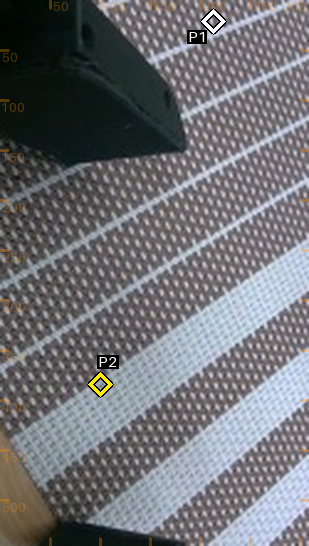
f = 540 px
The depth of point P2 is 103 mm.
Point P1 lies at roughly 120 mm from the camera.
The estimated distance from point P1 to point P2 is 81 mm.
